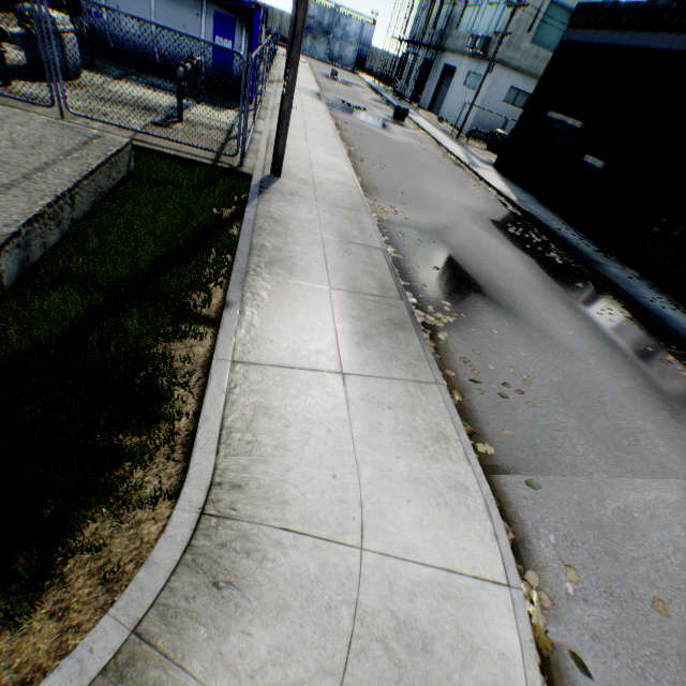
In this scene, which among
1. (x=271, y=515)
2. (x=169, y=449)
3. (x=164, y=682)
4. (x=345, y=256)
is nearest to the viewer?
(x=164, y=682)

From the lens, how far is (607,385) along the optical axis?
6266 mm

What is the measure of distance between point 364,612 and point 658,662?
282cm

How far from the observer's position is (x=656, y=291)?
11.0 m

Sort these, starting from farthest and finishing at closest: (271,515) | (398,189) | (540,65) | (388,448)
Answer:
1. (540,65)
2. (398,189)
3. (388,448)
4. (271,515)

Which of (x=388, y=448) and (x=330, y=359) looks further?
(x=330, y=359)

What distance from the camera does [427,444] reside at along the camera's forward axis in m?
3.84

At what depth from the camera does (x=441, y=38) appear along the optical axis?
34.2m

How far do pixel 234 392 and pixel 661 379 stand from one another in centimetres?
842

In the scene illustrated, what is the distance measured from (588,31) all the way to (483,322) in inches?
599

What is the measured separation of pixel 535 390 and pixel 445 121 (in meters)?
34.1

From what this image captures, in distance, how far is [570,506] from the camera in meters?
4.03

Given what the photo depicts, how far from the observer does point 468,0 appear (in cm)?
3023

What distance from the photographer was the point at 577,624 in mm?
3086

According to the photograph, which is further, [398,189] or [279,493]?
[398,189]

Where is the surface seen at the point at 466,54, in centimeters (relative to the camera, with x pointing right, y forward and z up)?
(1050, 2908, 2449)

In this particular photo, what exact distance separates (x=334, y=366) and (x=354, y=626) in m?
2.56

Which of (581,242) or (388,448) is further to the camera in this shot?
(581,242)

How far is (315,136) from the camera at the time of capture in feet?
43.2

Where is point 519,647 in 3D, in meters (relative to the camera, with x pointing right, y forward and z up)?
(1.36, 2.65, -2.35)

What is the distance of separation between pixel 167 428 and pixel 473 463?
10.4 feet

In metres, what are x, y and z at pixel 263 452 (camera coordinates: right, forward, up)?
(-0.75, 3.21, -1.03)

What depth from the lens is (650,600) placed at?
345cm
